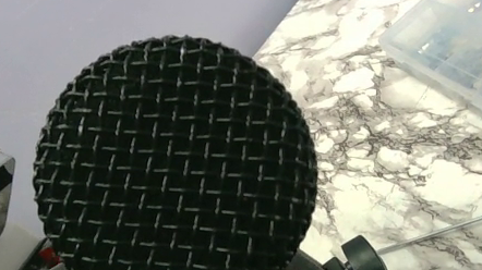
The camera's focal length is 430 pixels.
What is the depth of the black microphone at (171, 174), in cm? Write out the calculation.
Physical span: about 5.3 cm
Endpoints: (59, 97), (291, 257)
Span in the image = sqrt((291 - 59)^2 + (257 - 97)^2) = 282 px
Depth = focal length * physical span / span in the image = 430 * 5.3 / 282 = 8.1 cm
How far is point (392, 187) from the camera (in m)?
0.392
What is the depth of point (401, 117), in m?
0.436
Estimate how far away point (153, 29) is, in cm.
70.8
